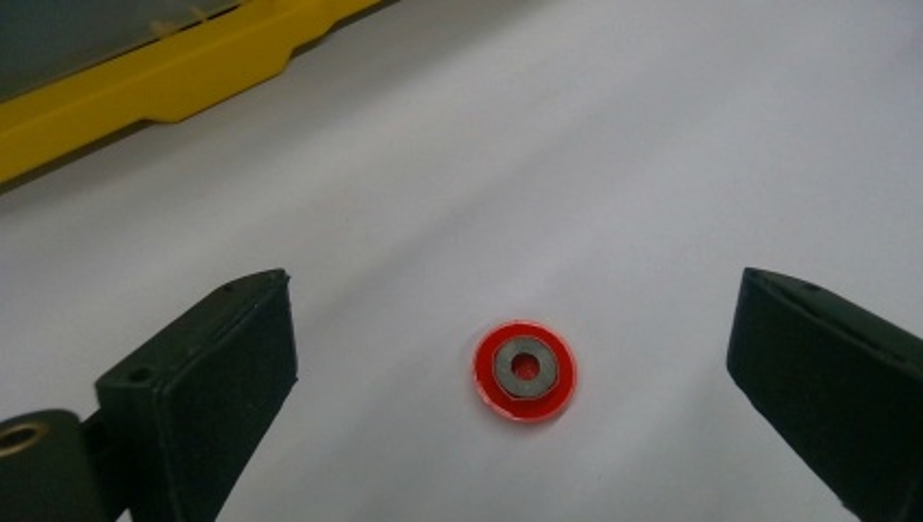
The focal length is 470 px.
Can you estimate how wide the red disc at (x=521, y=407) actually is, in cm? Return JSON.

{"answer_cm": 2.9}

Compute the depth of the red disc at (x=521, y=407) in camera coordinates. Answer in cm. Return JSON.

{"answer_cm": 13.0}

